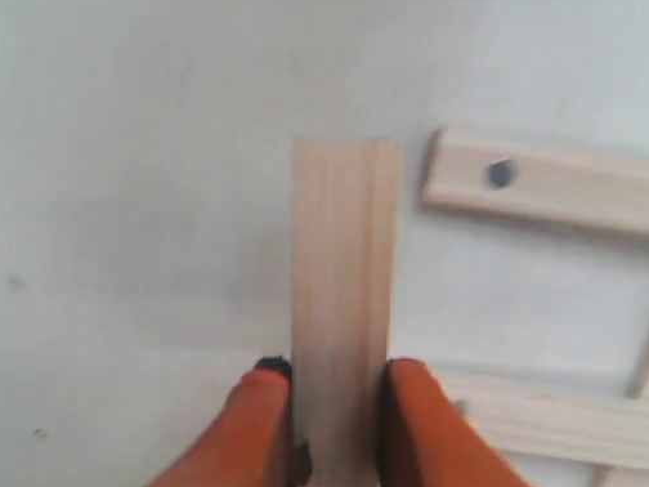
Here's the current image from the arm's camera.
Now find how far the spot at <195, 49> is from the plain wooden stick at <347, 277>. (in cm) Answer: About 7.9 cm, straight-line.
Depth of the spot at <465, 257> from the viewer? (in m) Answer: Roughly 0.174 m from the viewpoint.
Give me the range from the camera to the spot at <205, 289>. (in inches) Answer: 6.5 in or so.
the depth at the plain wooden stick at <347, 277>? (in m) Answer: Close to 0.103 m.
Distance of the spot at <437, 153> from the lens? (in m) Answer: It's about 0.159 m away.
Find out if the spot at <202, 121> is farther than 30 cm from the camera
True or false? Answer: false
